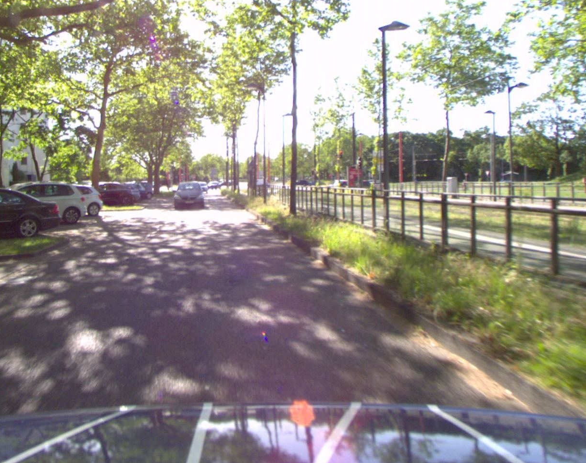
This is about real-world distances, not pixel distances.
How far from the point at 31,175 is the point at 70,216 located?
60431 mm

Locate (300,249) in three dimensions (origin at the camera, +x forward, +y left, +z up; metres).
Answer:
(9.94, -0.05, -0.37)

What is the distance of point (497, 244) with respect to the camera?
922cm

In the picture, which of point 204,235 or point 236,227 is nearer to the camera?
point 204,235

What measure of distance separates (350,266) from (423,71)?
77.2ft

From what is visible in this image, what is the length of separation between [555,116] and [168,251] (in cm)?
5710

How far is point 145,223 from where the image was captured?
55.9 feet

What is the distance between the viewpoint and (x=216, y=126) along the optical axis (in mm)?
49053

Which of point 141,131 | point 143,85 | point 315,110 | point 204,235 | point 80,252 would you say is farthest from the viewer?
point 315,110

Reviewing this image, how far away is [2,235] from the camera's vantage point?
1031cm

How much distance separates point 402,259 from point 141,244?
6872 mm

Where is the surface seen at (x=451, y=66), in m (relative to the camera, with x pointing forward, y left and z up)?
(25.52, -8.44, 9.19)

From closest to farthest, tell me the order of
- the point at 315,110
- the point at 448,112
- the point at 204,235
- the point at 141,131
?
1. the point at 204,235
2. the point at 448,112
3. the point at 141,131
4. the point at 315,110

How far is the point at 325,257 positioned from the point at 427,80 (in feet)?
80.3

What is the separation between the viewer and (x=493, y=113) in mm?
23441

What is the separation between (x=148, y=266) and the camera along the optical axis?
28.1ft

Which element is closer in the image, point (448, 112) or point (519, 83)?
point (519, 83)

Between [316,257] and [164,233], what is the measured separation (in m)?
6.72

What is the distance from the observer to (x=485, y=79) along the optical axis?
24348 mm

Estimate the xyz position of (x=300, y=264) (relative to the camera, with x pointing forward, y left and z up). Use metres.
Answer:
(8.80, -0.05, -0.61)

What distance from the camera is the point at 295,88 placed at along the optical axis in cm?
1504

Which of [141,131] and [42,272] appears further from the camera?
[141,131]

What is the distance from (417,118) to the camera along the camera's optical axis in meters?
41.5
